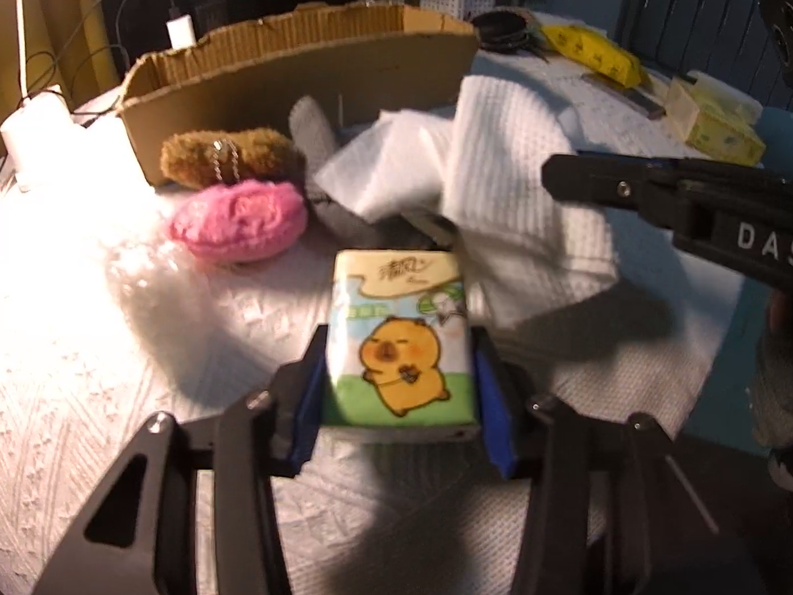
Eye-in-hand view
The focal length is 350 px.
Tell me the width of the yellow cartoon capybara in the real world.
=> 2.4cm
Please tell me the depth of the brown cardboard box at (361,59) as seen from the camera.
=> 19.8cm
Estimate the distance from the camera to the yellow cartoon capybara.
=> 9.9cm
